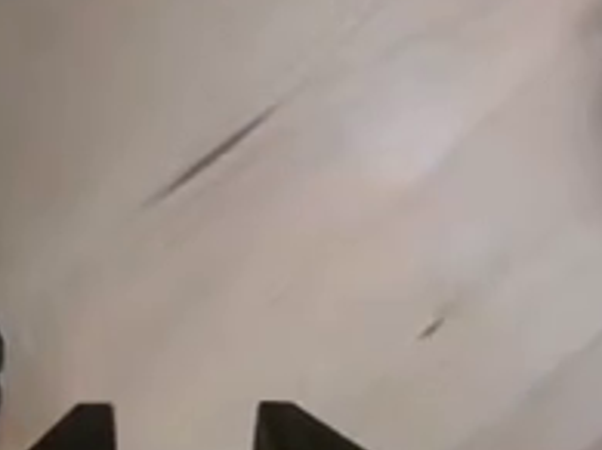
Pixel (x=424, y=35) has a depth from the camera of 21.7 centimeters.
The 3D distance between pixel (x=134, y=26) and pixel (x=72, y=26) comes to 1.2 centimeters.
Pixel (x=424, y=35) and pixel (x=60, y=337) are 9.8 centimeters apart.
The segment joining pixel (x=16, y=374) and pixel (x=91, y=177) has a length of 4.9 centimeters.
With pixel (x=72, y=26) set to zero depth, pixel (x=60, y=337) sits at 3.6 centimeters.
